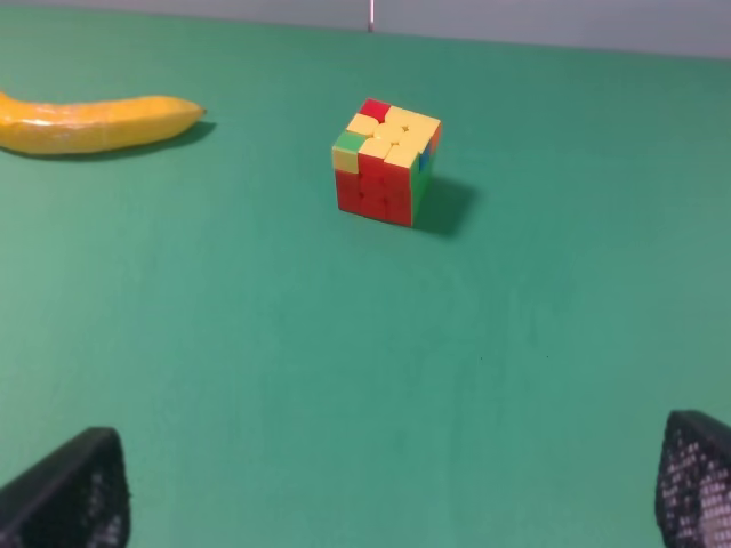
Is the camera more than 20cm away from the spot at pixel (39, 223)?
yes
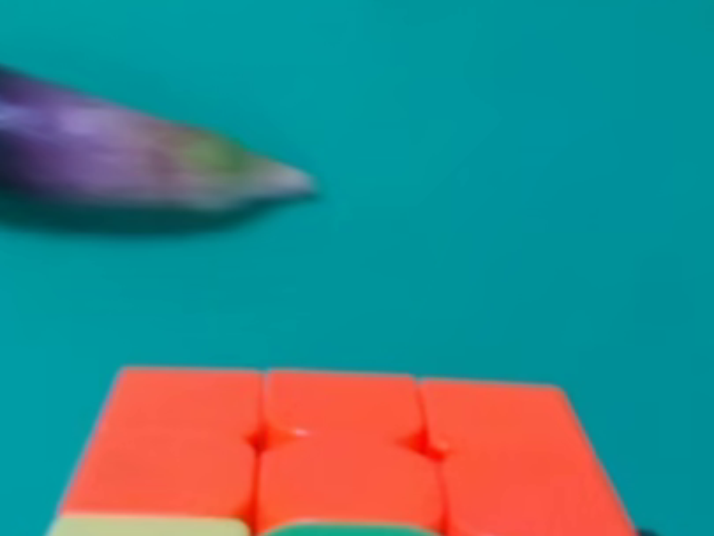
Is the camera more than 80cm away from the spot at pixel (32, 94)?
no
